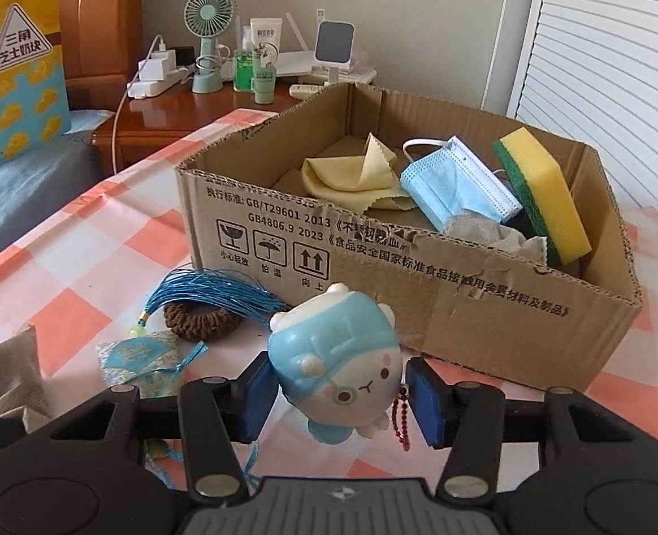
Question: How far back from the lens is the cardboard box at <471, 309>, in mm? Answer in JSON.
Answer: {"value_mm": 192}

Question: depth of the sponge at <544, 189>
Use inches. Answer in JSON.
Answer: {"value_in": 9.0}

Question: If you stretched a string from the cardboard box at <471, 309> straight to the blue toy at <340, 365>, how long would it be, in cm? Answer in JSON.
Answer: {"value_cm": 9.9}

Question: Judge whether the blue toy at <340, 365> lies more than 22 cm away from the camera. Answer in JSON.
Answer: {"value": false}

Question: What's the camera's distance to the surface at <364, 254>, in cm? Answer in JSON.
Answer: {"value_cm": 20.1}

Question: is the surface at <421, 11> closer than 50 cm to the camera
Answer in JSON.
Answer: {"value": false}

